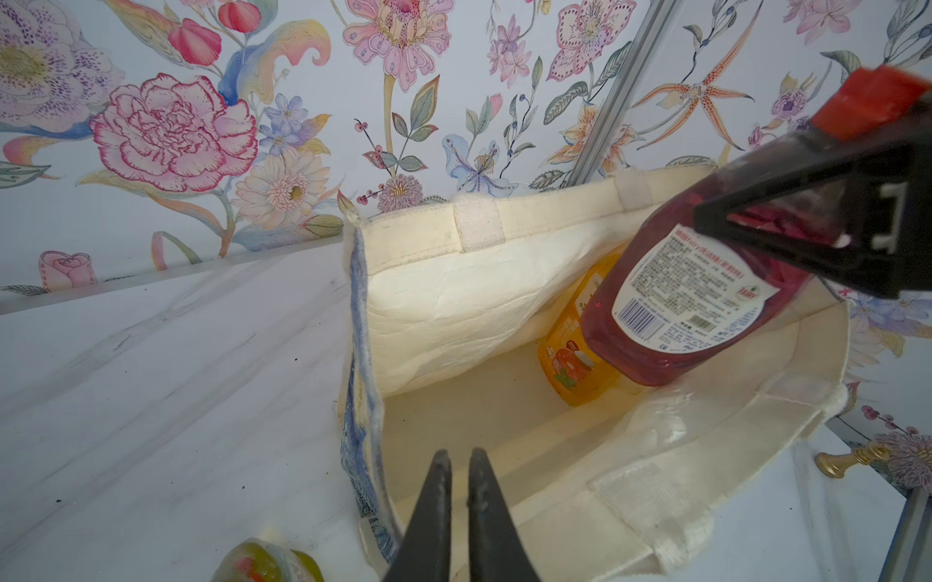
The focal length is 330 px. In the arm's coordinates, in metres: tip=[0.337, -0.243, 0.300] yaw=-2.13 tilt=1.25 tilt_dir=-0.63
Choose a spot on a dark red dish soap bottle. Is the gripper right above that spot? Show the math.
Dark red dish soap bottle: at (695, 302)
Where the gripper would land: (395, 574)
Offset right in the image ≈ 0.149 m
Offset up in the image ≈ 0.101 m
Image right, in the arm's axes = (cos(yaw), sin(yaw)) = (cos(-2.13), sin(-2.13)) = (-0.531, -0.848)
Image up, in the arm's axes = (-sin(yaw), cos(yaw)) = (0.848, -0.531)
Move = offset right · image right + offset up · image up = 0.149 · (-0.531, -0.848) + 0.101 · (0.848, -0.531) = (0.007, -0.180) m
Goal = tip + move = (0.337, -0.243) + (0.007, -0.180) = (0.344, -0.423) m
Length of the move = √(0.007² + (-0.180)²) = 0.180 m
Lined up (within 0.02 m)? 0.180 ≥ 0.02, so no
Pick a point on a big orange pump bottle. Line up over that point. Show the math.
Big orange pump bottle: at (569, 353)
Where the gripper would land: (395, 574)
Offset right in the image ≈ 0.178 m
Offset up in the image ≈ 0.191 m
Image right, in the arm's axes = (cos(yaw), sin(yaw)) = (cos(-2.13), sin(-2.13)) = (-0.531, -0.848)
Image up, in the arm's axes = (-sin(yaw), cos(yaw)) = (0.848, -0.531)
Move = offset right · image right + offset up · image up = 0.178 · (-0.531, -0.848) + 0.191 · (0.848, -0.531) = (0.067, -0.252) m
Goal = tip + move = (0.337, -0.243) + (0.067, -0.252) = (0.404, -0.495) m
Length of the move = √(0.067² + (-0.252)²) = 0.261 m
Lined up already (within 0.02 m)? 0.261 ≥ 0.02, so no
